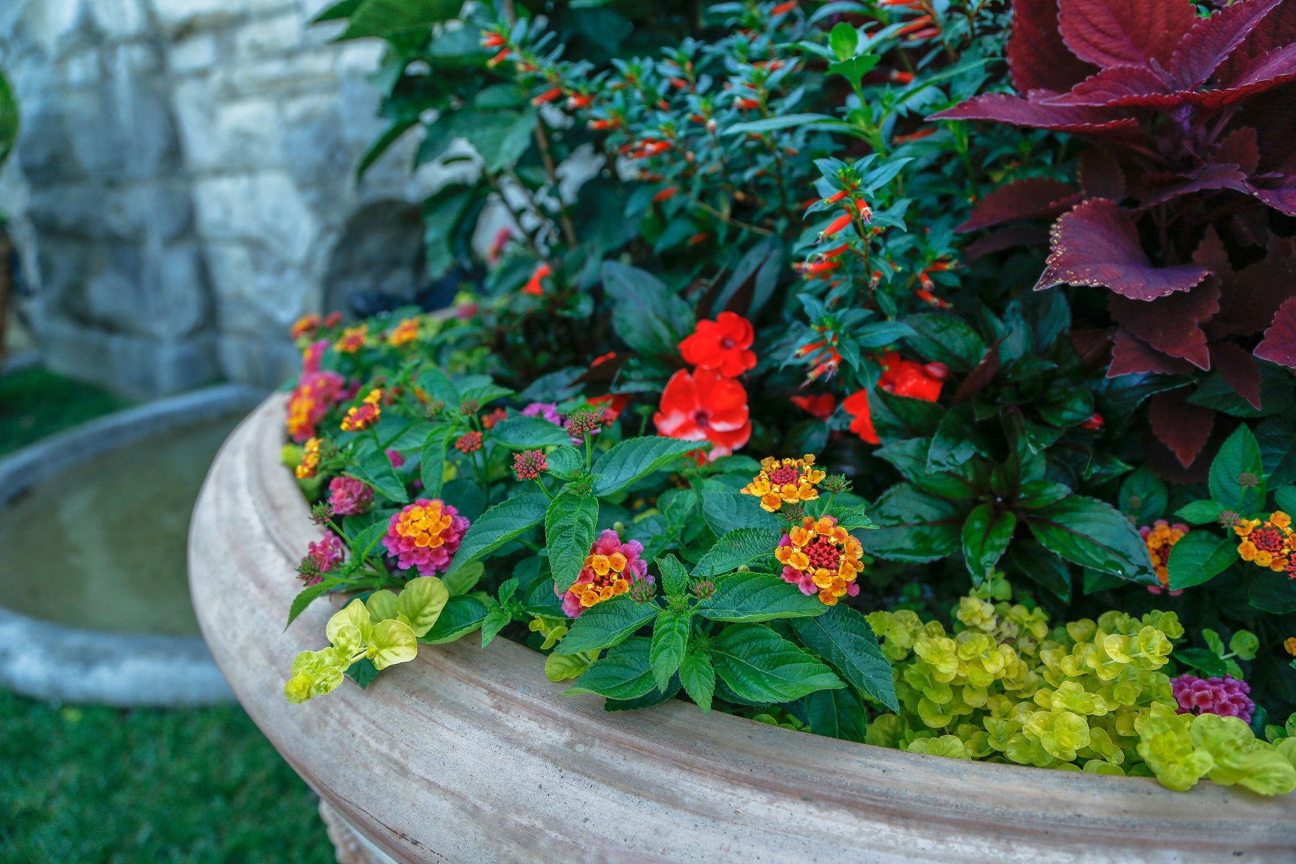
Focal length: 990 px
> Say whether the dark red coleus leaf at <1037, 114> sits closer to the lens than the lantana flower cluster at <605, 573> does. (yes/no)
No.
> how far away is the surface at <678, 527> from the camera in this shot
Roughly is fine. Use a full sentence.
The distance between the lens and the surface at <678, 527> is 43cm.
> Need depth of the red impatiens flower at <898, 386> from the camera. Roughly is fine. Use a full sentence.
The red impatiens flower at <898, 386> is at a depth of 50cm.
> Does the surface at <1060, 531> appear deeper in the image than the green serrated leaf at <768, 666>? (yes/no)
Yes.
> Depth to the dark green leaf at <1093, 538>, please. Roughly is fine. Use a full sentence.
Seen from the camera, the dark green leaf at <1093, 538> lies at a depth of 43cm.
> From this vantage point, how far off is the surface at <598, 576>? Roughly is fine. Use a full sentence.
The z-distance from the camera to the surface at <598, 576> is 39cm.
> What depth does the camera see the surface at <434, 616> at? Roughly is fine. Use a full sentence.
The camera is separated from the surface at <434, 616> by 40cm.
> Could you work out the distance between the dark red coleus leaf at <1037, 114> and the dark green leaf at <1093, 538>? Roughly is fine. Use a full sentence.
The estimated distance from the dark green leaf at <1093, 538> to the dark red coleus leaf at <1037, 114> is 19cm.
